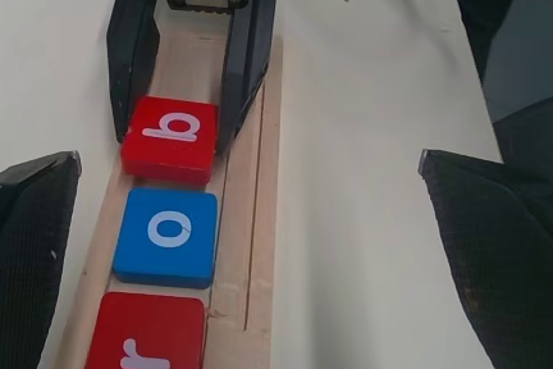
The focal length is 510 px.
**Picture-wise, does getting the blue block near (165, 247) to the red tile require moving it down or up?**
Down.

**Can you tell me if the blue block near (165, 247) is narrow enough for a gripper that opens to 70 mm?**
Yes.

**With the wrist camera held in place, toward which side should the red tile be moved to centre it horizontally in the image?**
Right.

**right or left: to end up in the horizontal centre of the frame, which way does the blue block near (165, 247) move?**
Right.

